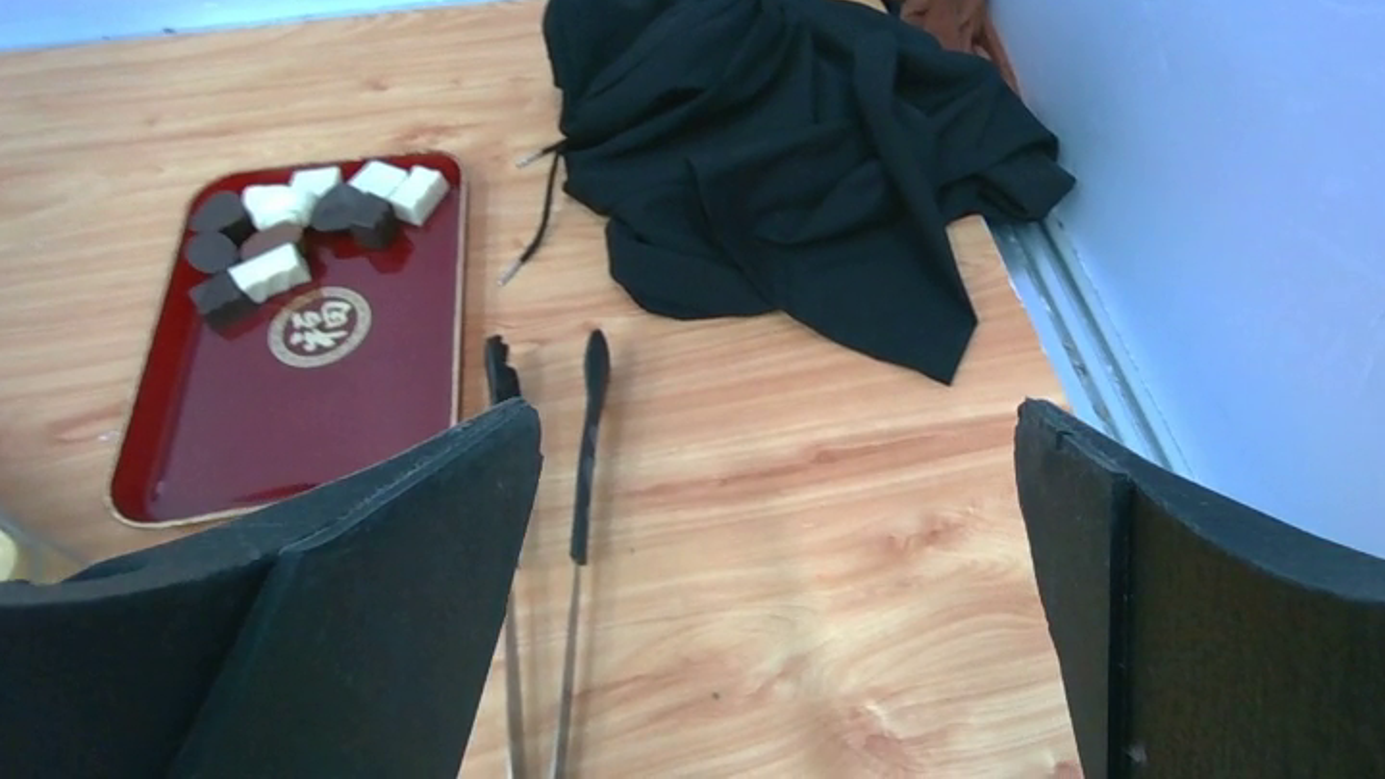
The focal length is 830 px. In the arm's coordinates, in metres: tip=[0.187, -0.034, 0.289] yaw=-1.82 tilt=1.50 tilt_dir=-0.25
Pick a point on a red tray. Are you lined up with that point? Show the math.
Red tray: pixel (274, 408)
Going straight down, the gripper lands at: (775, 719)
Error right in the picture ≈ -0.280 m
Error up in the picture ≈ 0.152 m
Picture right, in the arm's axes = (cos(yaw), sin(yaw)) = (cos(-1.82), sin(-1.82)) = (-0.247, -0.969)
Picture up, in the arm's axes = (-sin(yaw), cos(yaw)) = (0.969, -0.247)
Move = error right * picture right + error up * picture up = -0.280 * (-0.247, -0.969) + 0.152 * (0.969, -0.247) = (0.216, 0.234) m
Goal = tip + move = (0.187, -0.034) + (0.216, 0.234) = (0.403, 0.200) m
Distance to move = sqrt(0.216^2 + 0.234^2) = 0.318 m
Lined up (within 0.02 m)? 0.318 >= 0.02, so no
